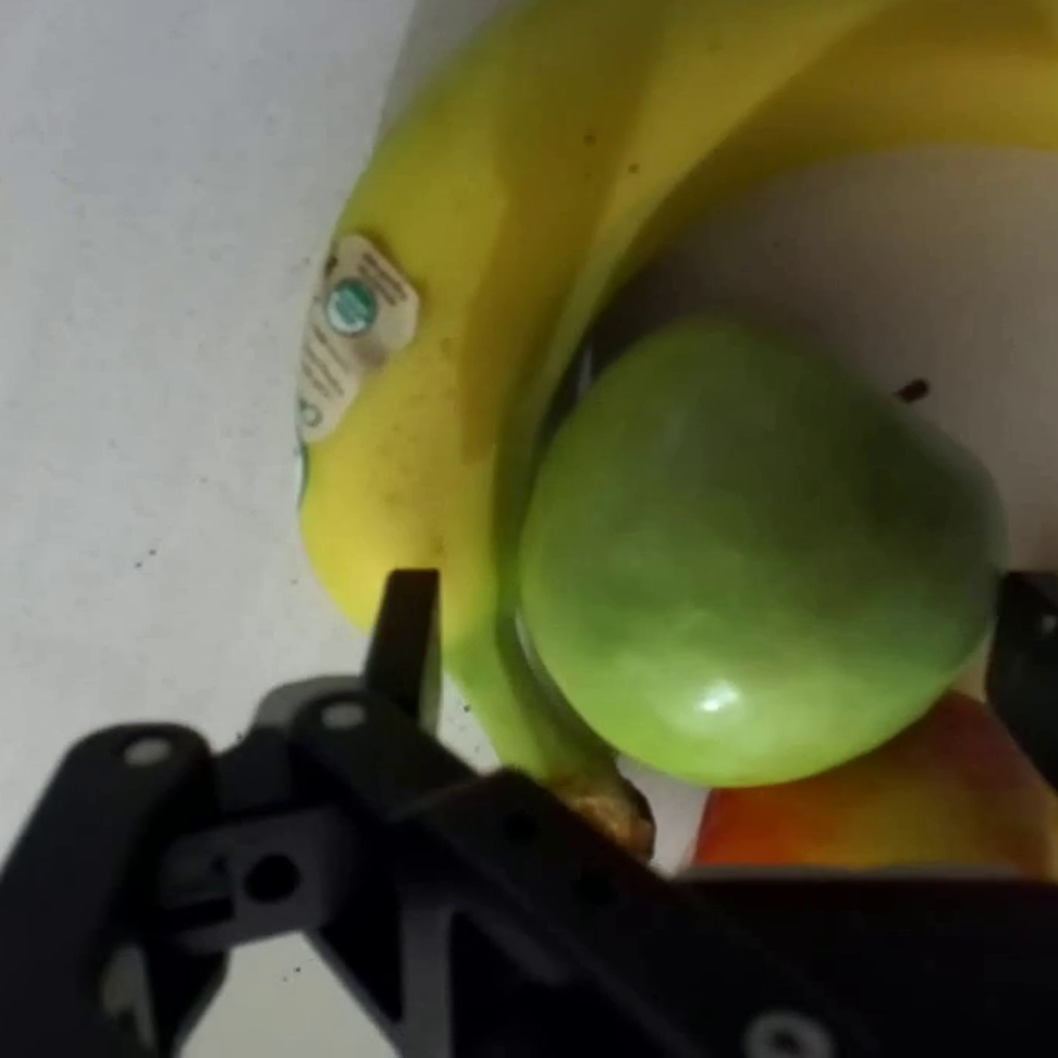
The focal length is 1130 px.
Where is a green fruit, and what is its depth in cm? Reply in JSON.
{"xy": [762, 541], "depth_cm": 15.0}
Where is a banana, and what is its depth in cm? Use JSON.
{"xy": [700, 69], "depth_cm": 15.8}
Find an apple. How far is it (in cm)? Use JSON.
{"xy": [940, 802], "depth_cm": 17.2}
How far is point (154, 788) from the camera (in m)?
0.10
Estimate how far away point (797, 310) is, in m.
0.20
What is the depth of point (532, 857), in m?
0.09
